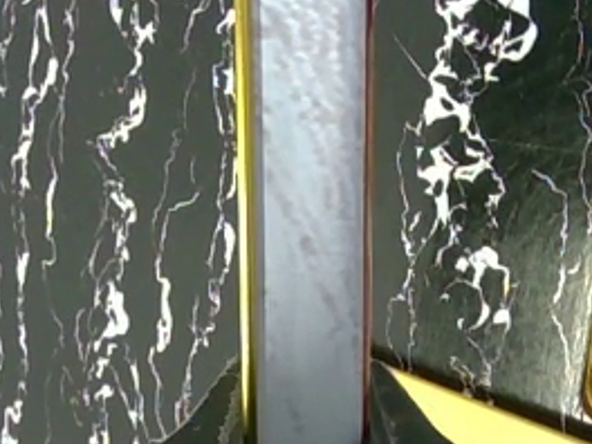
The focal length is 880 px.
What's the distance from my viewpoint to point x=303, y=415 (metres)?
roughly 0.106 m

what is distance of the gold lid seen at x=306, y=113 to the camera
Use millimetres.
roughly 101 mm

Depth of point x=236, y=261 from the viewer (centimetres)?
roughly 55.8 cm

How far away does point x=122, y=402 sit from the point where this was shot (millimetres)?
roughly 644 mm

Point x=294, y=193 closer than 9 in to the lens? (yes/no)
yes

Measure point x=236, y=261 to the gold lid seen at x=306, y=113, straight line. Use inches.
roughly 18.1 in

